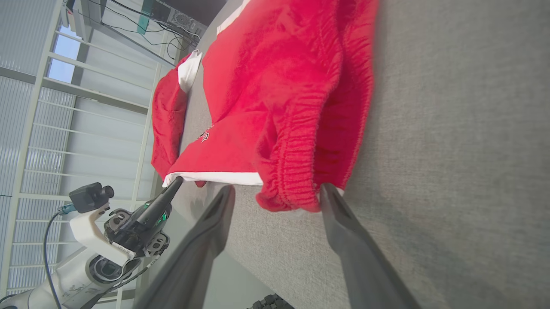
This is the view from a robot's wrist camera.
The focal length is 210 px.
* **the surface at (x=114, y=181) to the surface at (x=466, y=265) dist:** 197.7 centimetres
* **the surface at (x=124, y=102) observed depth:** 156.2 centimetres
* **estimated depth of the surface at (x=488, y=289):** 7.8 centimetres
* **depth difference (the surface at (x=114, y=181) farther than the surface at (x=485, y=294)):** 150.2 centimetres
